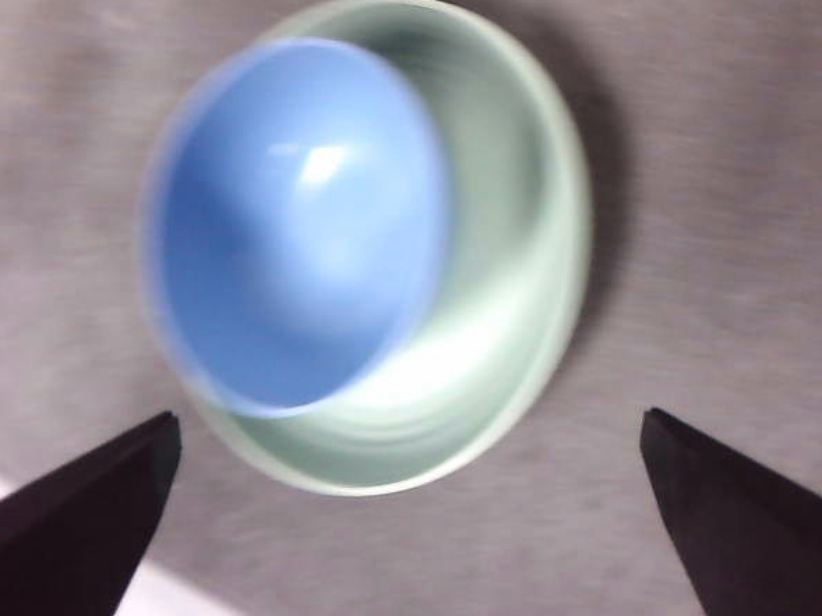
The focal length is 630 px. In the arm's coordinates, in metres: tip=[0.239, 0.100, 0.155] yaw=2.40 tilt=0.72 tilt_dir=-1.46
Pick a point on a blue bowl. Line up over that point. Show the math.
Blue bowl: pixel (297, 225)
Where the gripper would land: (602, 385)
Error right in the image ≈ -0.136 m
Error up in the image ≈ 0.067 m
Image right, in the arm's axes = (cos(yaw), sin(yaw)) = (cos(2.40), sin(2.40)) = (-0.737, 0.675)
Image up, in the arm's axes = (-sin(yaw), cos(yaw)) = (-0.675, -0.737)
Move = error right × image right + error up × image up = -0.136 × (-0.737, 0.675) + 0.067 × (-0.675, -0.737) = (0.055, -0.141) m
New position = tip + move = (0.239, 0.100) + (0.055, -0.141) = (0.294, -0.041) m
Length of the move = √(0.055² + (-0.141)²) = 0.151 m
Lined up before moving (within 0.02 m)? 0.151 ≥ 0.02, so no
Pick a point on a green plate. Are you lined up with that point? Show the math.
Green plate: pixel (459, 385)
Where the gripper would land: (602, 385)
Error right in the image ≈ -0.056 m
Error up in the image ≈ -0.004 m
Image right, in the arm's axes = (cos(yaw), sin(yaw)) = (cos(2.40), sin(2.40)) = (-0.737, 0.675)
Image up, in the arm's axes = (-sin(yaw), cos(yaw)) = (-0.675, -0.737)
Move = error right × image right + error up × image up = -0.056 × (-0.737, 0.675) + (-0.004) × (-0.675, -0.737) = (0.044, -0.035) m
New position = tip + move = (0.239, 0.100) + (0.044, -0.035) = (0.283, 0.065) m
Length of the move = √(0.044² + (-0.035)²) = 0.056 m
Lined up (within 0.02 m)? 0.056 ≥ 0.02, so no
